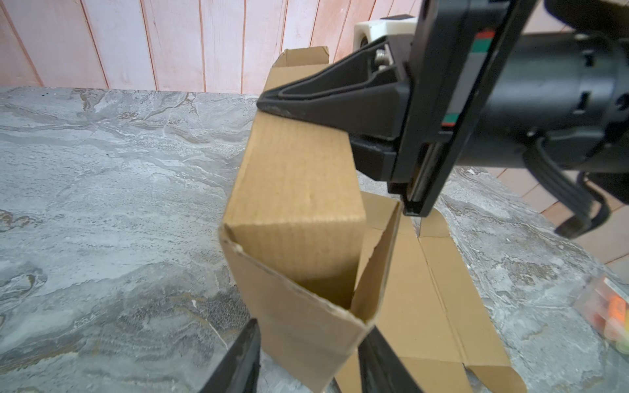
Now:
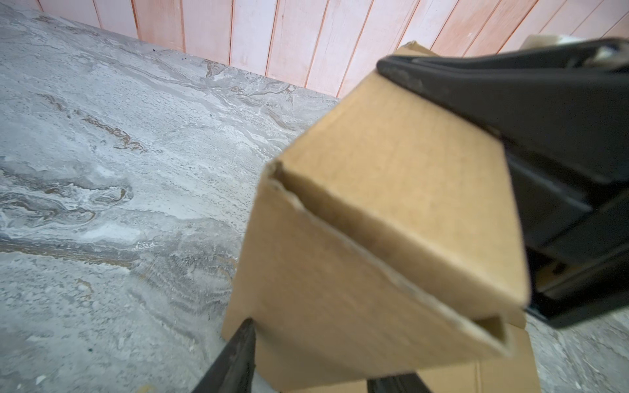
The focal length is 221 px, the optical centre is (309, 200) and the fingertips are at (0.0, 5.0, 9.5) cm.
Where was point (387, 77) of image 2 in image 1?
[267, 112]
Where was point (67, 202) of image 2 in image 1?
out of view
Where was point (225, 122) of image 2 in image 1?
[128, 157]
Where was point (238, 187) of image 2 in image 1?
[167, 222]
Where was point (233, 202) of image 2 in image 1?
[167, 239]
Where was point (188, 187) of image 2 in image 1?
[110, 242]
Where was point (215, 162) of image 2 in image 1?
[132, 205]
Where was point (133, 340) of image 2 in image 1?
out of view
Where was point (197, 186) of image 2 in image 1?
[120, 238]
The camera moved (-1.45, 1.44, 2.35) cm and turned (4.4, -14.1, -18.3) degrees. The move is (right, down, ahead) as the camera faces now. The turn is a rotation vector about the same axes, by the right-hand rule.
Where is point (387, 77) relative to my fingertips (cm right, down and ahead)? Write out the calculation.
Same point in image 1: (267, 112)
Lens distortion: small
Without the rotation = (267, 112) rotated by (-4.4, 14.1, 18.3) degrees = (348, 131)
Disparity in y = 131 - 77 = 54 px
Pixels from centre = 131 - 200 = -69 px
Depth = (focal length * move down - pixels from centre * move ahead) / disparity = (221 * 1.44 - (-69) * 2.35) / 54 = (318.24 - (-162.15)) / 54 = 480.39 / 54 = 8.9 cm
Right of the camera ≈ 3.2 cm
Down from the camera ≈ -4.7 cm
Offset = (right, down, depth) - fingertips = (3.2, -4.7, 8.9) - (0.0, 5.0, 9.5) = (3.2, -9.7, -0.6) cm
Between the fingers? no
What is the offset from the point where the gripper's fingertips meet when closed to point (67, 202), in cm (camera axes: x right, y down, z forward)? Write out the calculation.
Same point in image 1: out of view, so can't triangulate
Depth by eye ≈ 17.1 cm
Right of the camera = (x - centre x) * depth / focal length = (67 - 309) * 17.1 / 221 = -18.7 cm
Down from the camera = (y - centre y) * depth / focal length = (202 - 200) * 17.1 / 221 = 0.2 cm
Offset = (right, down, depth) - fingertips = (-18.7, 0.2, 17.1) - (0.0, 5.0, 9.5) = (-18.7, -4.8, 7.6) cm
Between the fingers? no
